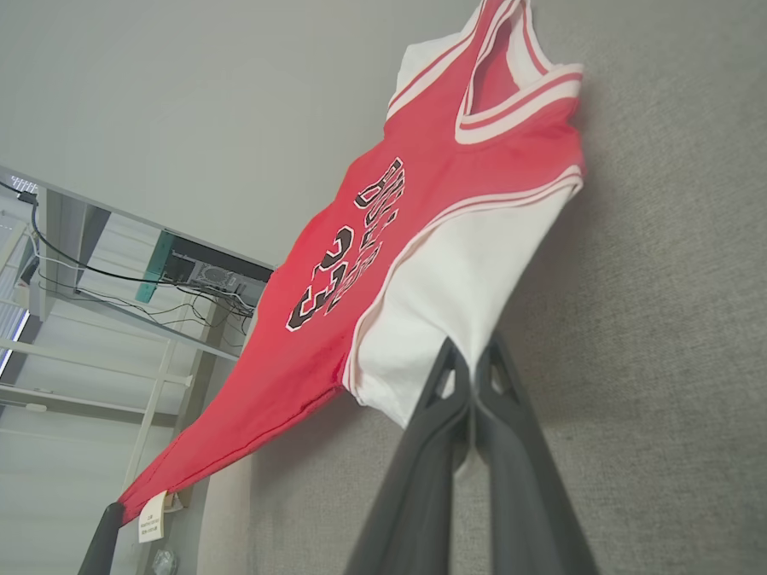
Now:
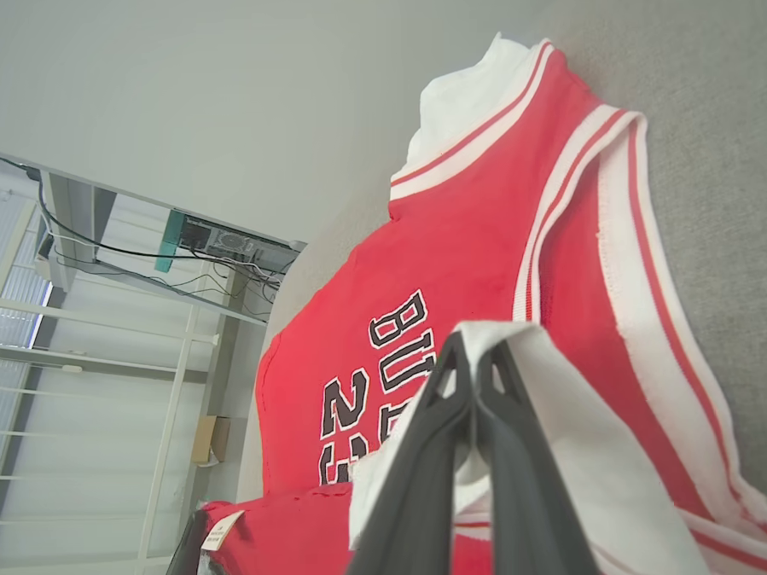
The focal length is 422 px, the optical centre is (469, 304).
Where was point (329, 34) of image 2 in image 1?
[323, 69]
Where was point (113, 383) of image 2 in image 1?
[77, 423]
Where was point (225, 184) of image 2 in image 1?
[216, 209]
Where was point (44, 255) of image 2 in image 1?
[26, 280]
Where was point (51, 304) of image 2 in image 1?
[23, 339]
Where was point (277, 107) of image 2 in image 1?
[272, 133]
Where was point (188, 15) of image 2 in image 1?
[200, 49]
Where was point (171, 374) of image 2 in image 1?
[139, 416]
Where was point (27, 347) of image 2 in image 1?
out of view
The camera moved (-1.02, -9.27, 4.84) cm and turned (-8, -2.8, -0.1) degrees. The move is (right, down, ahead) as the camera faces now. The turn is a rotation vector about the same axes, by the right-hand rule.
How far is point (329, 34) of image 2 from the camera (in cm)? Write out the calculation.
In image 1: (323, 69)
Lens distortion: small
With the camera's turn undone = (323, 69) rotated by (8, 2.8, 0.1) degrees = (334, -11)
Disparity in y = -11 - 34 = -45 px
Pixels from centre = -11 - 304 = -315 px
Depth = (focal length · move down - pixels from centre · move ahead) / disparity = (422 · (-9.27) - (-315) · 4.84) / (-45) = (-3911.94 - (-1524.6)) / (-45) = -2387.34 / (-45) = 53.1 cm
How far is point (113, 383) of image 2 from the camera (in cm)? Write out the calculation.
In image 1: (77, 423)
Lens distortion: too large to triangulate
Estimated depth ≈ 173.6 cm
